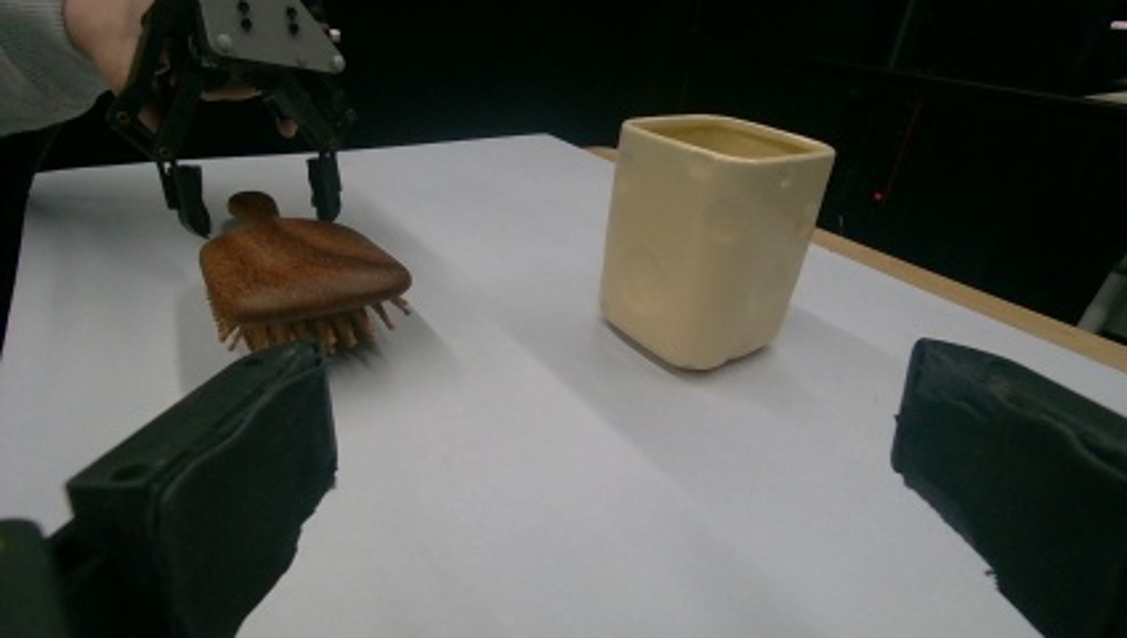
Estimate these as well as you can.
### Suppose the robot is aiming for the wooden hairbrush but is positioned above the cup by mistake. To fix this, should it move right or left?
Left

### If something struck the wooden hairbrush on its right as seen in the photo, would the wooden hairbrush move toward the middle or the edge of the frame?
The edge

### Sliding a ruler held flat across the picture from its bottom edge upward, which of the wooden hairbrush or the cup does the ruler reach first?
The wooden hairbrush

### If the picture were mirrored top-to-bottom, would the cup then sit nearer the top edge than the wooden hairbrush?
No

